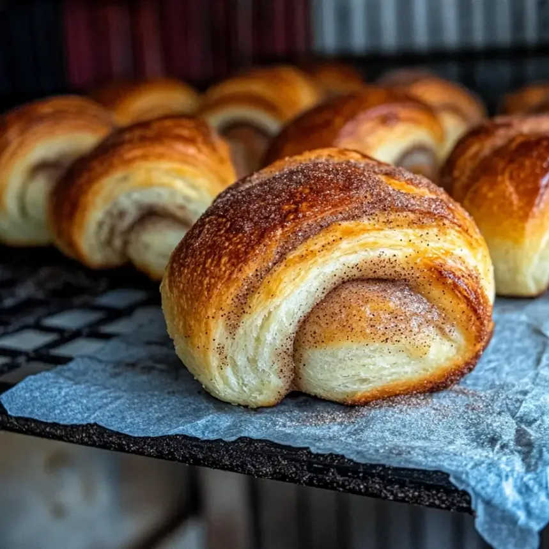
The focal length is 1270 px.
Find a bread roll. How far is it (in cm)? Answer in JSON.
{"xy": [328, 286], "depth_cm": 36.4}
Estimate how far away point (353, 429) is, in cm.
35.2
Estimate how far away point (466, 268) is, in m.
0.37
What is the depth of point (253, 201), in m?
0.37
